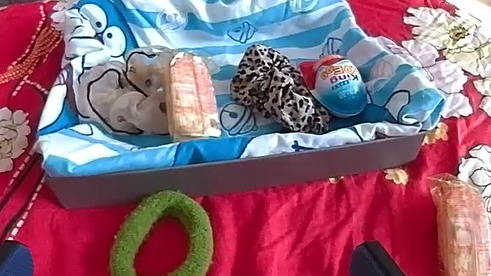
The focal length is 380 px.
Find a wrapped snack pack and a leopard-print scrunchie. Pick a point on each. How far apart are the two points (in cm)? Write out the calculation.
Wrapped snack pack: pixel (189, 96), depth ≈ 30.2 cm
Leopard-print scrunchie: pixel (275, 87), depth ≈ 30.1 cm
Gap in the image plane ≈ 6.9 cm
Depth gap = 30.2 - 30.1 = 0.1 cm
Total distance = √(gap in the image plane² + depth gap²) = √(6.9² + 0.1²) = 6.9 cm
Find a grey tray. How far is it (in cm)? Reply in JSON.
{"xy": [238, 177], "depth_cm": 27.7}
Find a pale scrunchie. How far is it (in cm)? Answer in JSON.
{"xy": [126, 96], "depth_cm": 30.8}
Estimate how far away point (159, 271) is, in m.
0.24
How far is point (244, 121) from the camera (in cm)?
33.6
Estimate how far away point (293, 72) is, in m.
0.34
